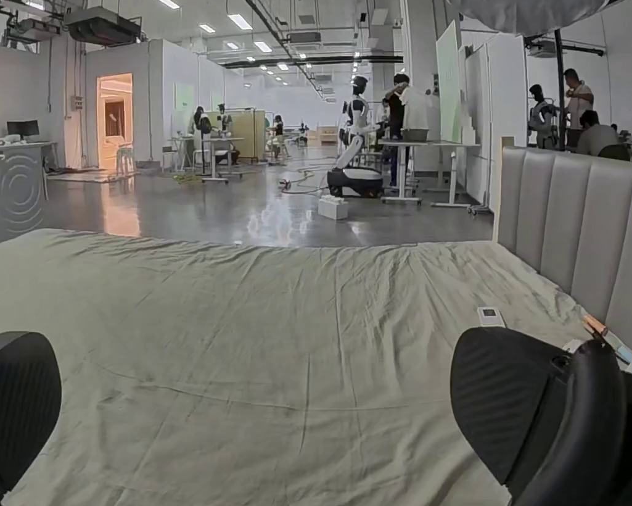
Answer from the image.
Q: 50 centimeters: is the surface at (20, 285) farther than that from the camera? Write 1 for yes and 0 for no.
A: 1
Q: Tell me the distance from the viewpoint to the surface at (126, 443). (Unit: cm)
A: 40.9
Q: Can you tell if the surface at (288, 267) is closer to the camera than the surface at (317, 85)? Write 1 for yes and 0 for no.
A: 1
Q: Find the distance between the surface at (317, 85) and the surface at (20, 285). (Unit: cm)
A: 650.2
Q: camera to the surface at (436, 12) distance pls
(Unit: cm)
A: 456.0
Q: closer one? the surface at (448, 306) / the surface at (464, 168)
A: surface at (448, 306)
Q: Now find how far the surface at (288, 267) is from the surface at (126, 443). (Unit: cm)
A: 71.7
